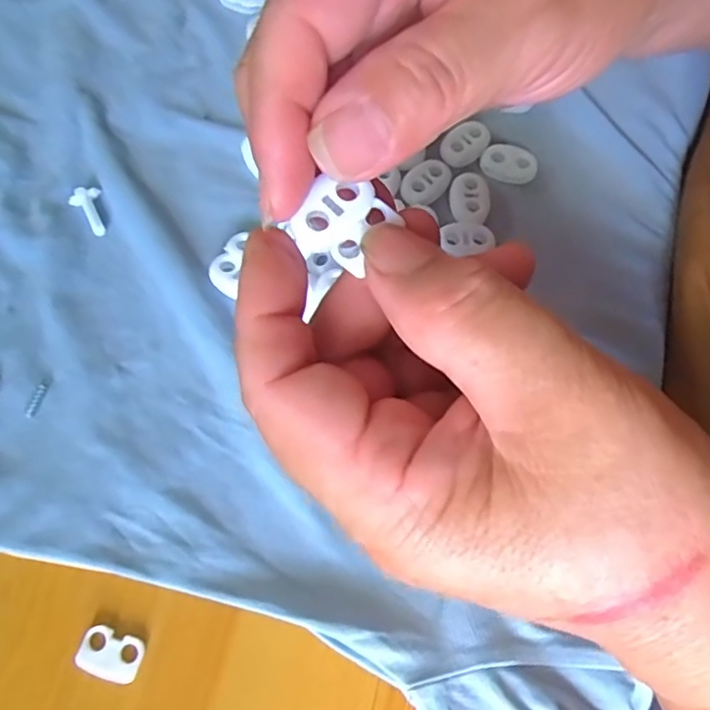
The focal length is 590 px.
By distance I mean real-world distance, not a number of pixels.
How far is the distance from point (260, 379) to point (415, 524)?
0.139ft

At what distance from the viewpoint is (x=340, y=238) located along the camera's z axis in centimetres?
14.0

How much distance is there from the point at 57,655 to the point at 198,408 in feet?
0.27

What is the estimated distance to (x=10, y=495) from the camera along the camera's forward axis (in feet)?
0.61

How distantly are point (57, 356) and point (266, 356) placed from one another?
116 mm

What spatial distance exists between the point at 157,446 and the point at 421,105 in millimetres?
133

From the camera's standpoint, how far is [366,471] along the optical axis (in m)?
0.11

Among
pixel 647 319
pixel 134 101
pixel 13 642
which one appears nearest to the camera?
pixel 13 642

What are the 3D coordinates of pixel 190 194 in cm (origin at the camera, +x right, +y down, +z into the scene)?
(-6.4, -6.2, 23.1)

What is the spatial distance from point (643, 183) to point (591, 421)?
171 millimetres

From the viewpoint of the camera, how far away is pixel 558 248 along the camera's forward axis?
0.23 meters

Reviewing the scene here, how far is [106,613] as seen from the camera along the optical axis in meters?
0.18

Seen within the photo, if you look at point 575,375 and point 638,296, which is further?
point 638,296

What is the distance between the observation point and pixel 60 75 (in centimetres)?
24.5

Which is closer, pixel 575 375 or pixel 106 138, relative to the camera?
pixel 575 375

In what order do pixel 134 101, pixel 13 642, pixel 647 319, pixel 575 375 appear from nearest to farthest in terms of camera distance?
1. pixel 575 375
2. pixel 13 642
3. pixel 647 319
4. pixel 134 101

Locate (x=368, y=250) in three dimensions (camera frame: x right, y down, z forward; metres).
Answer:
(0.003, -0.024, 0.135)

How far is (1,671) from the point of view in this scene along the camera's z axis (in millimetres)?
174

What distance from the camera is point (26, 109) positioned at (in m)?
0.24

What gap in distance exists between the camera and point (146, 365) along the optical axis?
0.676 ft

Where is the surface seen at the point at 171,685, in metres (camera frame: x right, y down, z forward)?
(-0.054, 0.097, 0.174)

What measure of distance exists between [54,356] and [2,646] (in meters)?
0.09

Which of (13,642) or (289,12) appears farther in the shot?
(13,642)
